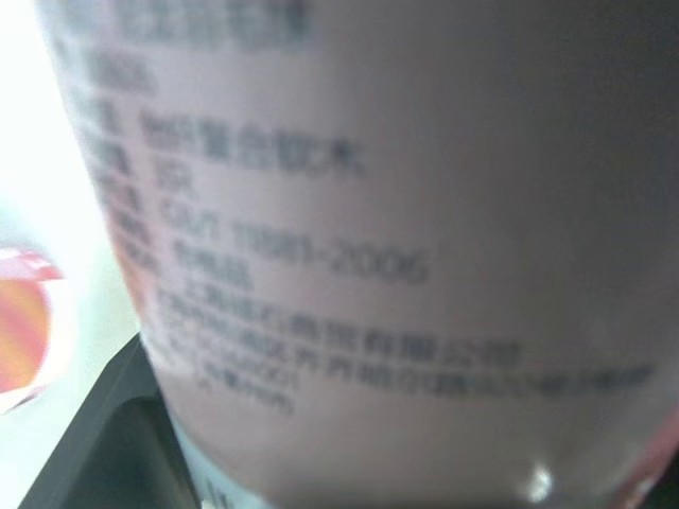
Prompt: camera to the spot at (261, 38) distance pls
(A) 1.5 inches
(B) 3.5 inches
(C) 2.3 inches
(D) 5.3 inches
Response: A

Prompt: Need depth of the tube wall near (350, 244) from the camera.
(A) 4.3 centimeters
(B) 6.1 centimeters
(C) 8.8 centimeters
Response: A

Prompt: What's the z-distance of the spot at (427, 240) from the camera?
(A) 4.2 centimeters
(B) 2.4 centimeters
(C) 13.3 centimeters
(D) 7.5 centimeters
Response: A

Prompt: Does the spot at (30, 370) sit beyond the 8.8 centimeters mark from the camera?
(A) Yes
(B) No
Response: A

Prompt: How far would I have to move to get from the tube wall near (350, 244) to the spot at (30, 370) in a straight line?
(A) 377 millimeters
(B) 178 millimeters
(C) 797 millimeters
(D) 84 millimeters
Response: B

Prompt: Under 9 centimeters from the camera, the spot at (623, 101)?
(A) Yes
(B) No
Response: A

